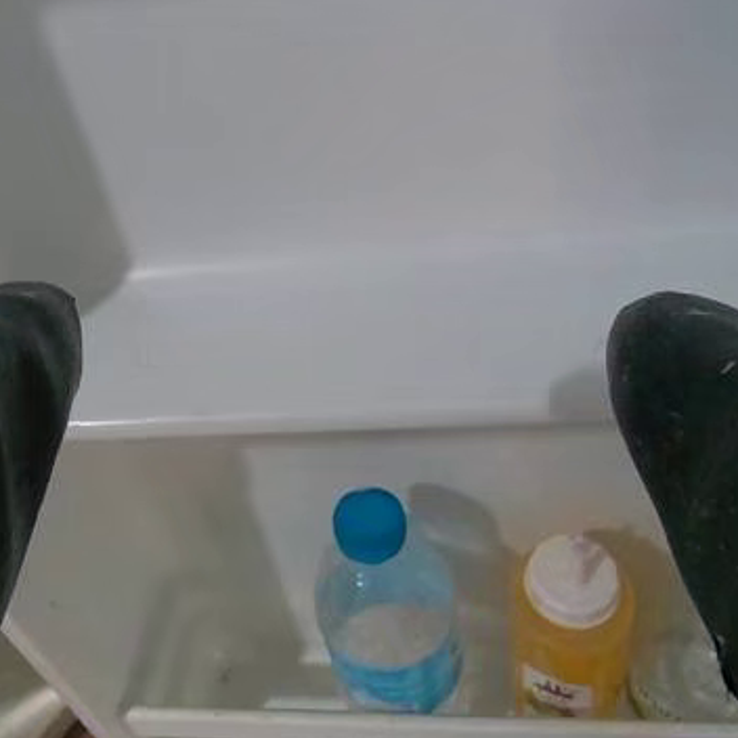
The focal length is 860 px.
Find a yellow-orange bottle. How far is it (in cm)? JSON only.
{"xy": [571, 594], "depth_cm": 37.3}
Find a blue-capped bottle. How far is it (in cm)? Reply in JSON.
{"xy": [386, 585], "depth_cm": 36.0}
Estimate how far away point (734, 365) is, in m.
0.077
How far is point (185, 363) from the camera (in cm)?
25.6
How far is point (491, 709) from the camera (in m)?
0.414
